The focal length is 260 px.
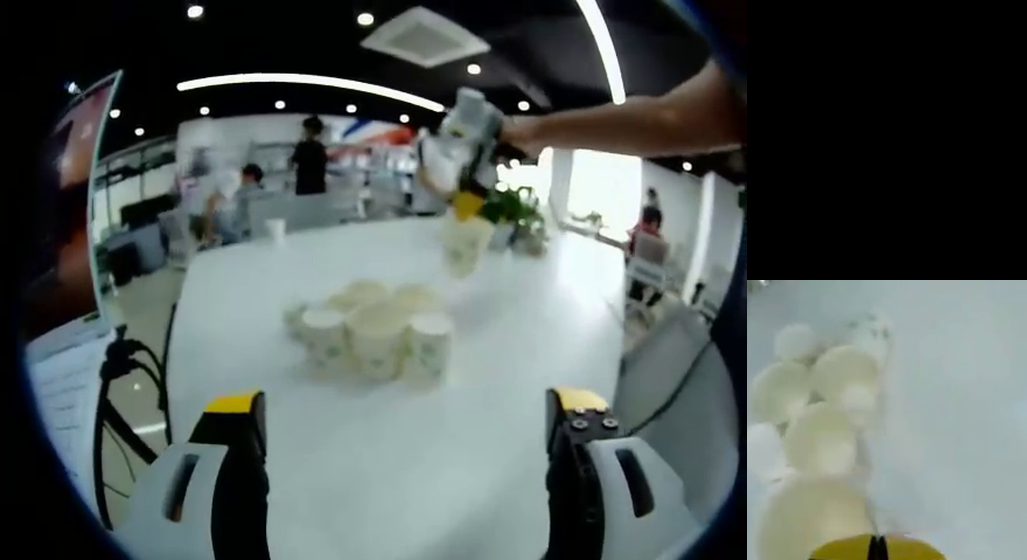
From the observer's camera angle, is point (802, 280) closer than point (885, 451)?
No

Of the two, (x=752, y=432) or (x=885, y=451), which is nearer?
(x=752, y=432)

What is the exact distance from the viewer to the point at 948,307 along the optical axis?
15.81 inches

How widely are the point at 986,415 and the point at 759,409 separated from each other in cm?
28.4

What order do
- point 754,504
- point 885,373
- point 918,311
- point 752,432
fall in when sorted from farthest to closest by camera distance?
point 918,311 → point 885,373 → point 754,504 → point 752,432

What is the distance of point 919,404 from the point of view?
0.34m

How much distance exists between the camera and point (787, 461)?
0.24 m

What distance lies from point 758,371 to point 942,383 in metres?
0.28

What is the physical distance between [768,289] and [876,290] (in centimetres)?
21.6

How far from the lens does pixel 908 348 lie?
37.2cm

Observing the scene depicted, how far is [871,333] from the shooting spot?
31.9cm

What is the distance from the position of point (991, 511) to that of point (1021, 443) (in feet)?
0.33

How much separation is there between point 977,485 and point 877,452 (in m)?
0.13

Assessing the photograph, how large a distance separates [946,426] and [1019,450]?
10.8cm

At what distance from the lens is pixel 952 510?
0.973 feet

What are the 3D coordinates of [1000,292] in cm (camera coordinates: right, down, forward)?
(21.9, -24.1, 42.0)

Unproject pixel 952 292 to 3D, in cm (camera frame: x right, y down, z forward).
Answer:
(11.9, -22.6, 41.5)

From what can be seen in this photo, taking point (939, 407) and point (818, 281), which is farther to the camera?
point (818, 281)

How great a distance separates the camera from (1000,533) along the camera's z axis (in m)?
0.28

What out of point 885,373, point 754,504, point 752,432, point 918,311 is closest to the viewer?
point 752,432

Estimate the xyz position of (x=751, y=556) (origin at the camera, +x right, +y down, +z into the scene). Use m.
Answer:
(-0.174, 0.179, 0.271)

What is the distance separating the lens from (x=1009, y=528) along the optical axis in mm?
286

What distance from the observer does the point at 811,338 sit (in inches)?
11.13
